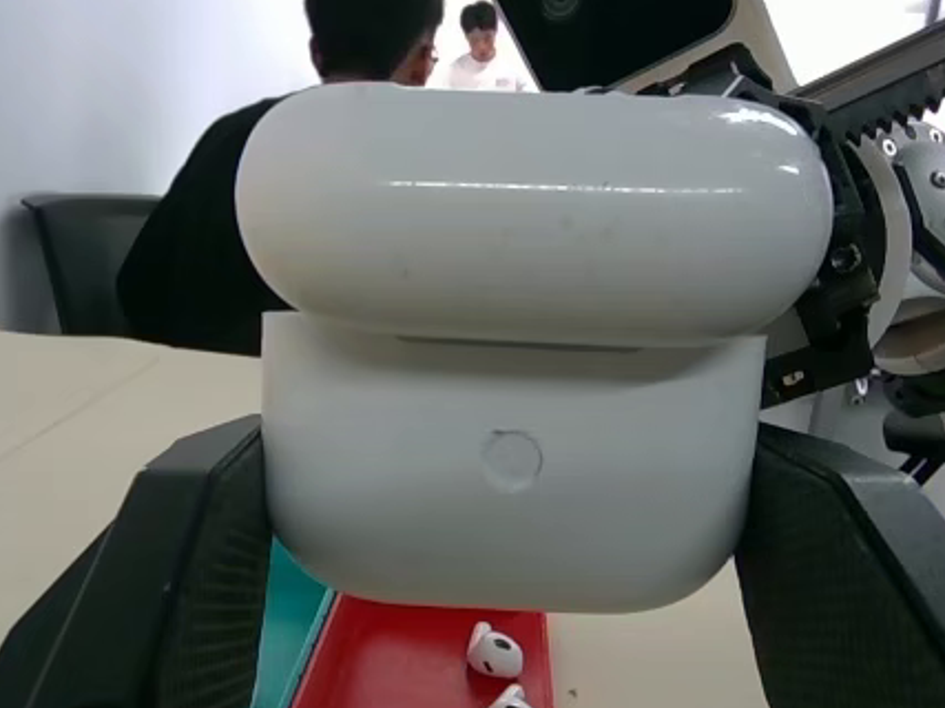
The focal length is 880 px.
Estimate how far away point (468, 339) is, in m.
0.08
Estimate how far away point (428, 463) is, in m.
0.08
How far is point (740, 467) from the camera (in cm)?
8.6
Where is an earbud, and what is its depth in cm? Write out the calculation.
Location: (494, 653)
Opposite edges: (471, 644), (524, 659)
Size in the image = sqrt((524 - 471)^2 + (659 - 644)^2) = 55 px
True size: about 1.9 cm
Depth = focal length * true size / size in the image = 880 * 1.9 / 55 = 30.4 cm
